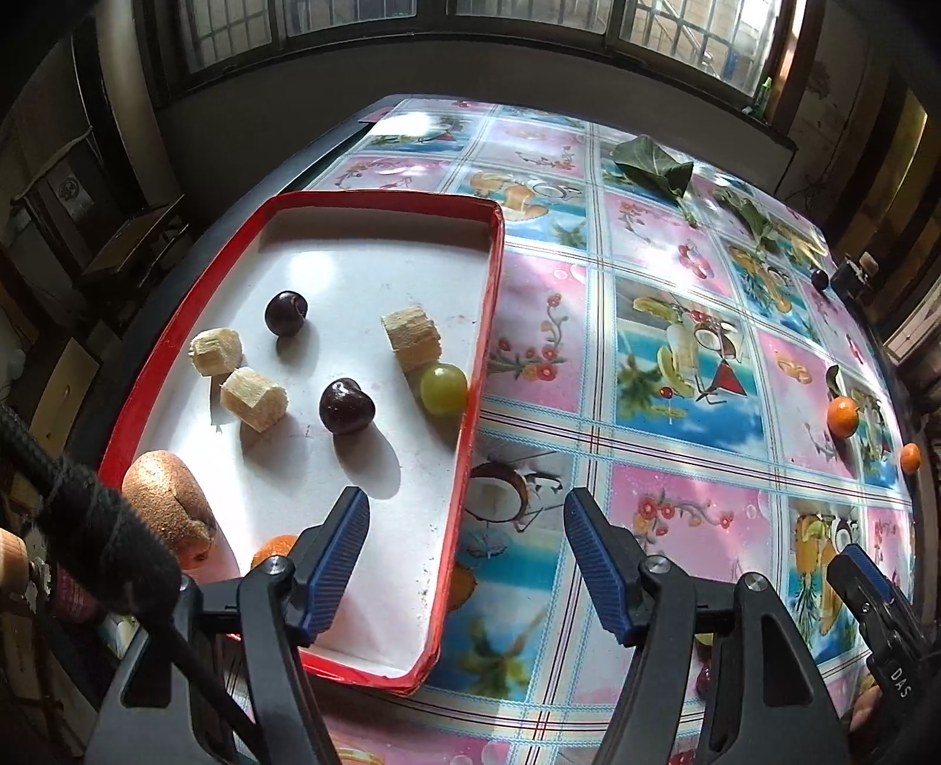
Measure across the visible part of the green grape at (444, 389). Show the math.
Real size ≈ 2.4 cm
Edges: (444, 364), (444, 414)
Size in pixels = 414 - 364 = 50 px
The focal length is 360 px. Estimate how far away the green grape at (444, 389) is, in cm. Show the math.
Depth = focal length × real size / size in pixels = 360 × 2.4 / 50 = 17.3 cm
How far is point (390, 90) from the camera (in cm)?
90.5
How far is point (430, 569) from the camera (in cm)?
14.8
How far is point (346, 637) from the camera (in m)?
0.130
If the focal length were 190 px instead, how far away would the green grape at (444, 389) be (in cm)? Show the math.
Depth = focal length × real size / size in pixels = 190 × 2.4 / 50 = 9.1 cm
